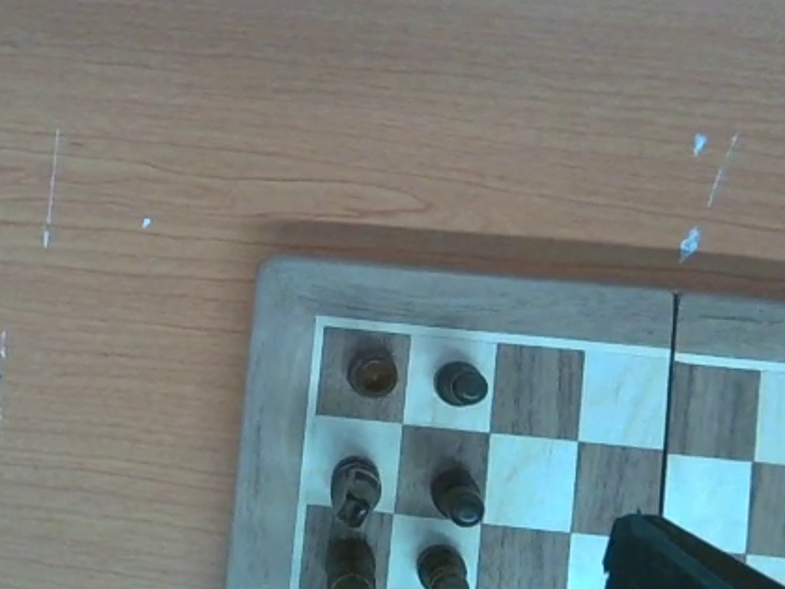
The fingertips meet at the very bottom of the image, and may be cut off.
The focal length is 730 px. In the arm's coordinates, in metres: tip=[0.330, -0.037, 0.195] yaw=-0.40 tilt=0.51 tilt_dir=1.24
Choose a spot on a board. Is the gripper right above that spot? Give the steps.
Board: at (606, 419)
Going straight down, the gripper lands at: (318, 433)
Offset right in the image ≈ 0.098 m
Offset up in the image ≈ 0.005 m
Image right, in the arm's axes = (cos(yaw), sin(yaw)) = (cos(-0.40), sin(-0.40)) = (0.921, -0.389)
Image up, in the arm's axes = (-sin(yaw), cos(yaw)) = (0.389, 0.921)
Move = offset right * image right + offset up * image up = 0.098 * (0.921, -0.389) + 0.005 * (0.389, 0.921) = (0.092, -0.034) m
New position = tip + move = (0.330, -0.037) + (0.092, -0.034) = (0.422, -0.071) m
Distance to move = sqrt(0.092^2 + (-0.034)^2) = 0.098 m
Lined up (within 0.02 m)? 0.098 >= 0.02, so no
